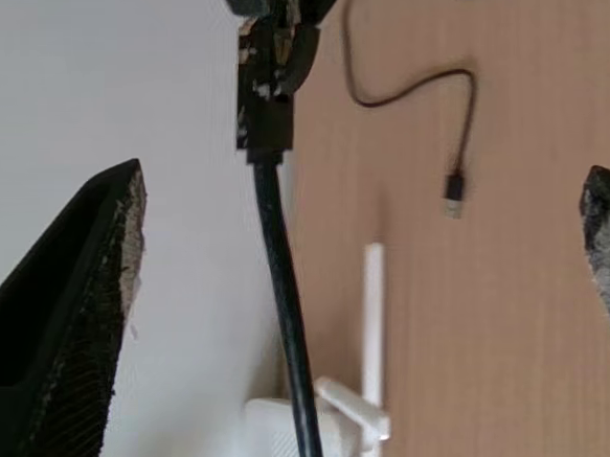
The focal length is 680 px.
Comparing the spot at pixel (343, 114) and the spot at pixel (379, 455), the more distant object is the spot at pixel (343, 114).
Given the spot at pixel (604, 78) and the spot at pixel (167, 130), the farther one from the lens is the spot at pixel (167, 130).
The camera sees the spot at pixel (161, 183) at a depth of 0.54 m.
